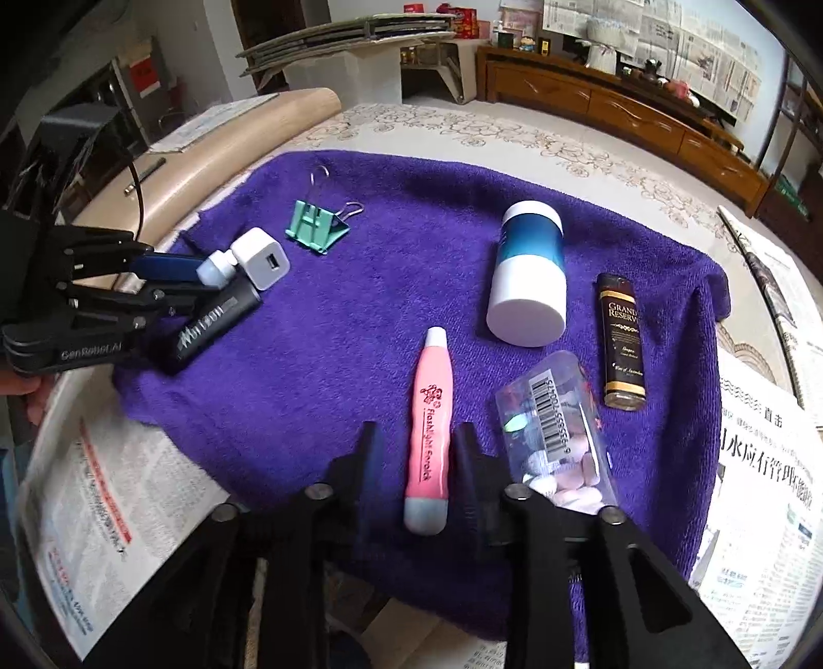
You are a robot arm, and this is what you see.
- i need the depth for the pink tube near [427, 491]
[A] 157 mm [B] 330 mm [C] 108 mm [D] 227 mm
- C
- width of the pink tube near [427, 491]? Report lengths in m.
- 0.015 m
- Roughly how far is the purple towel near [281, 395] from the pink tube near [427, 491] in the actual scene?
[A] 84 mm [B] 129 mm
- A
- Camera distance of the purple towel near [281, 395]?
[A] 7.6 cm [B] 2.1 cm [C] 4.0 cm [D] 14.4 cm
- D
